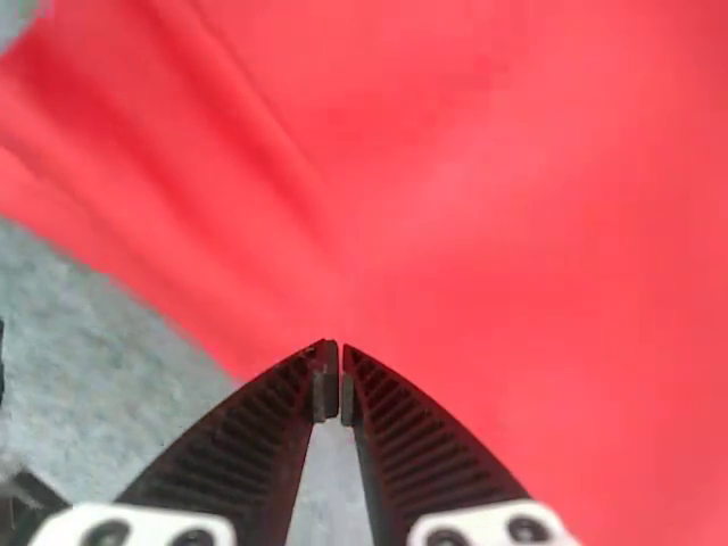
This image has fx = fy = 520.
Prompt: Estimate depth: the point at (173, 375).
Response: 18.4 cm

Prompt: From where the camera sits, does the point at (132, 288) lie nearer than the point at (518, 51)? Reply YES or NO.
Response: NO

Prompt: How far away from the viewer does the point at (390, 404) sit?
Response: 10.6 cm

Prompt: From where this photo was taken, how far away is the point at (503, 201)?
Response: 15.4 cm

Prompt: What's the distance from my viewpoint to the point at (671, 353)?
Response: 18.2 cm

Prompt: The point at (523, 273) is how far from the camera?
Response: 16.1 cm

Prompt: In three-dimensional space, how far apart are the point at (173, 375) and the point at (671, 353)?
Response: 17.6 cm

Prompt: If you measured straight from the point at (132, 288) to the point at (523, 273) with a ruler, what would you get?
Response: 12.3 cm

